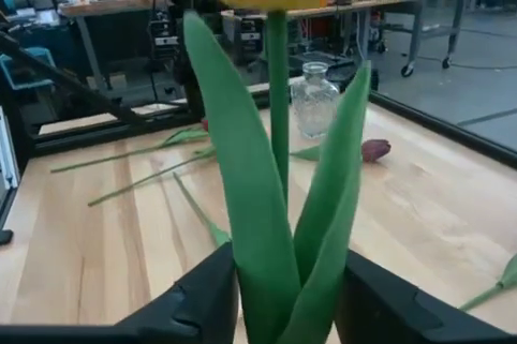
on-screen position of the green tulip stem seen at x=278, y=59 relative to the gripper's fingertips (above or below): above
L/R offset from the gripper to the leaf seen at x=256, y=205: 0.01 m to the left
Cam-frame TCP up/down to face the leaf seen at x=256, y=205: up
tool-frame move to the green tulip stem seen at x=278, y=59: 0.00 m to the left, 0.06 m up and 0.01 m forward
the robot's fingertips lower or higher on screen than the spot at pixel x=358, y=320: higher
